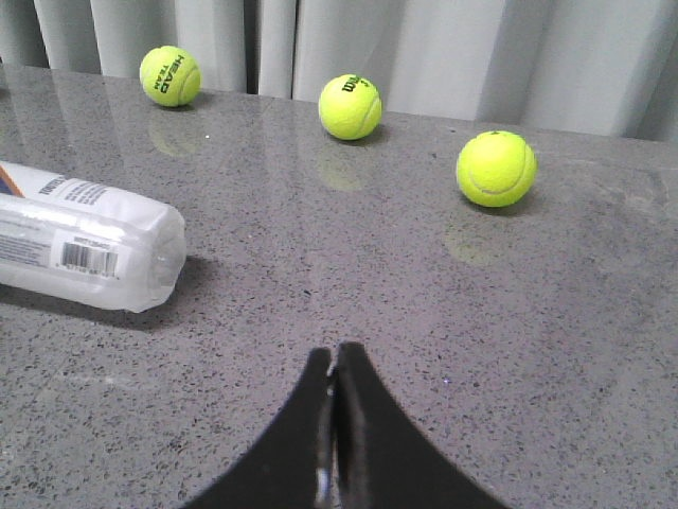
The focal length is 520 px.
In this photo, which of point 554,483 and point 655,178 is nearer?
point 554,483

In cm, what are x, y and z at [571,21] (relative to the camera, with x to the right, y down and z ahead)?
(26.7, -24.9, 59.6)

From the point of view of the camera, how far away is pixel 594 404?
0.988ft

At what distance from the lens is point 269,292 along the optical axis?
1.186 feet

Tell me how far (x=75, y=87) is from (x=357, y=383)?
68.1 centimetres

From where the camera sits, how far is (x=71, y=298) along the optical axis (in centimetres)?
32.7

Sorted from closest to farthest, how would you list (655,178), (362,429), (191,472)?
(362,429) < (191,472) < (655,178)

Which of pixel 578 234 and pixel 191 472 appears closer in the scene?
pixel 191 472

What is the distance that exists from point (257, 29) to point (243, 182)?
0.843 ft

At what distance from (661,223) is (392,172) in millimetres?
247

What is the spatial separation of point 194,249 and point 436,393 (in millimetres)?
208

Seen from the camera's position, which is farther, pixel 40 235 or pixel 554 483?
pixel 40 235

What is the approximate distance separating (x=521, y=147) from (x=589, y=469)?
26.5cm

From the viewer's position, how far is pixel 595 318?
0.362m

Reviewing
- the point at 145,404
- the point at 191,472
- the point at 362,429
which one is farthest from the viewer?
the point at 145,404

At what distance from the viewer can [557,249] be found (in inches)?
16.83

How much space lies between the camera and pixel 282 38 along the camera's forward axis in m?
0.628

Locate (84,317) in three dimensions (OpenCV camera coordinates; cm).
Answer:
(-15.9, 4.8, 33.2)

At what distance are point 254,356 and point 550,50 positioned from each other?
521mm

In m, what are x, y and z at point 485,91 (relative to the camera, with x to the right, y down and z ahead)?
(0.182, -0.182, 0.635)

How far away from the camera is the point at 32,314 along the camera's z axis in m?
0.332

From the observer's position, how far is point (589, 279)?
0.398 m

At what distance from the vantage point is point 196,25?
63.8 cm
